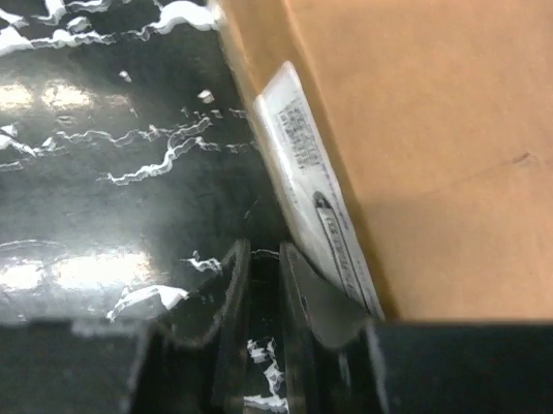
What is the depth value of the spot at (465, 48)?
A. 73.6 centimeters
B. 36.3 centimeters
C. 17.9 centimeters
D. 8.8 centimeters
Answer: D
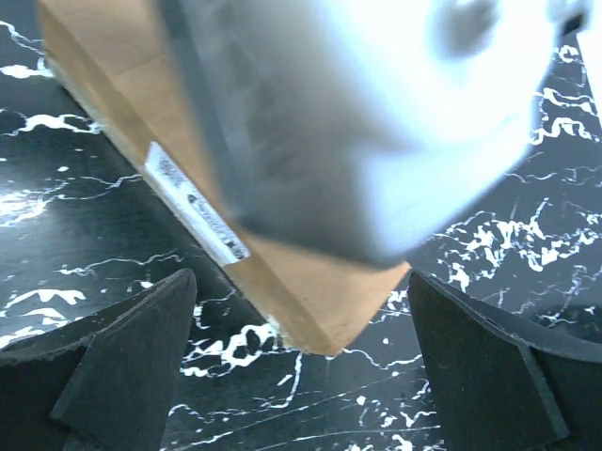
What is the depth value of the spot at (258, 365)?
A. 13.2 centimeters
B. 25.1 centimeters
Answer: B
